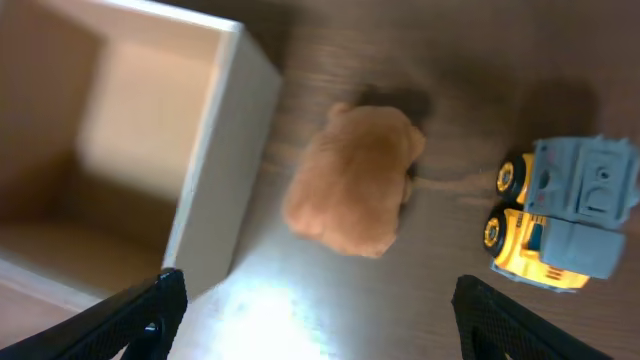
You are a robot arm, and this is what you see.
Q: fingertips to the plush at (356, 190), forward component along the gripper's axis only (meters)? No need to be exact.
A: 0.10
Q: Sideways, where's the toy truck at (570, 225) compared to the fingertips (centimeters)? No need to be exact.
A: 14 right
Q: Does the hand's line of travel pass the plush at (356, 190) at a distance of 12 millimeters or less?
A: no
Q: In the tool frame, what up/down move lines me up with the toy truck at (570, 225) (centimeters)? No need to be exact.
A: 3 down
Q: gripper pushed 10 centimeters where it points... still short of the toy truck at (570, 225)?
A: no
